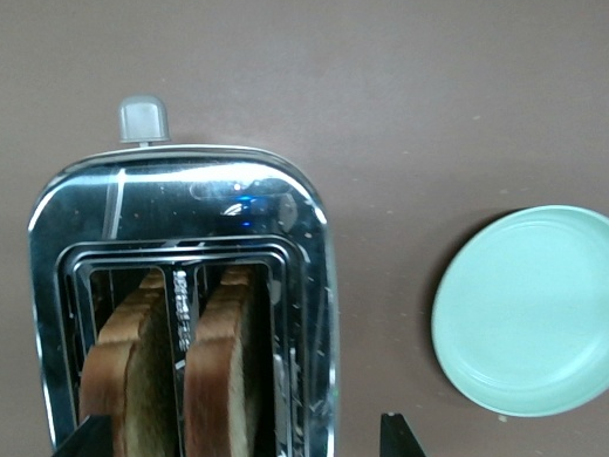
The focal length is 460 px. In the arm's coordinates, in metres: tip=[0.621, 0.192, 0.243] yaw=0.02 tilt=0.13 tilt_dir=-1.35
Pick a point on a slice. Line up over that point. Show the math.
Slice: pixel (128, 381)
Where the gripper would land: (252, 356)
Gap right in the picture: about -0.052 m
Gap up in the picture: about 0.002 m
Picture right, in the arm's axes = (cos(yaw), sin(yaw)) = (cos(0.02), sin(0.02)) = (1.000, 0.020)
Picture up, in the arm's axes = (-sin(yaw), cos(yaw)) = (-0.020, 1.000)
Move = gap right * picture right + gap up * picture up = -0.052 * (1.000, 0.020) + 0.002 * (-0.020, 1.000) = (-0.052, 0.001) m
New position = tip + move = (0.621, 0.192) + (-0.052, 0.001) = (0.569, 0.193) m
Distance to move = sqrt((-0.052)^2 + 0.001^2) = 0.052 m
Lined up to begin with (within 0.02 m)? 0.052 >= 0.02, so no
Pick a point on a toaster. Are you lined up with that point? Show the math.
Toaster: pixel (183, 211)
Where the gripper would land: (252, 356)
Gap right in the picture: about -0.030 m
Gap up in the picture: about 0.070 m
Picture right, in the arm's axes = (cos(yaw), sin(yaw)) = (cos(0.02), sin(0.02)) = (1.000, 0.020)
Picture up, in the arm's axes = (-sin(yaw), cos(yaw)) = (-0.020, 1.000)
Move = gap right * picture right + gap up * picture up = -0.030 * (1.000, 0.020) + 0.070 * (-0.020, 1.000) = (-0.031, 0.069) m
New position = tip + move = (0.621, 0.192) + (-0.031, 0.069) = (0.590, 0.261) m
Distance to move = sqrt((-0.031)^2 + 0.069^2) = 0.076 m
Lined up (within 0.02 m)? 0.076 >= 0.02, so no
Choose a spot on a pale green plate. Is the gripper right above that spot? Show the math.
Pale green plate: pixel (539, 318)
Where the gripper would land: (252, 356)
Gap right in the picture: about 0.262 m
Gap up in the picture: about -0.061 m, ignoring height (the point only appears above the landing spot because of the viewpoint)
Picture right, in the arm's axes = (cos(yaw), sin(yaw)) = (cos(0.02), sin(0.02)) = (1.000, 0.020)
Picture up, in the arm's axes = (-sin(yaw), cos(yaw)) = (-0.020, 1.000)
Move = gap right * picture right + gap up * picture up = 0.262 * (1.000, 0.020) + (-0.061) * (-0.020, 1.000) = (0.263, -0.056) m
New position = tip + move = (0.621, 0.192) + (0.263, -0.056) = (0.884, 0.136) m
Distance to move = sqrt(0.263^2 + (-0.056)^2) = 0.269 m
Lined up (within 0.02 m)? 0.269 >= 0.02, so no
